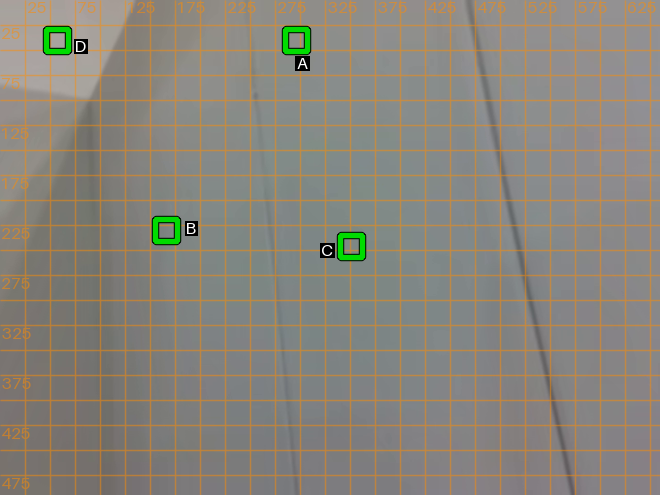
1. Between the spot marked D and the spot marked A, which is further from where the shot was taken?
The spot marked D
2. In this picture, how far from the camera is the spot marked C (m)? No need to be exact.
Approx. 0.62 metres
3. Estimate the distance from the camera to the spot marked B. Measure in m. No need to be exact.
Approx. 1.09 metres
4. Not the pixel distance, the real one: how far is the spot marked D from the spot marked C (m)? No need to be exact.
Approx. 1.18 metres
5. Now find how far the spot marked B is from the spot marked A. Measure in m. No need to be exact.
Approx. 0.49 metres
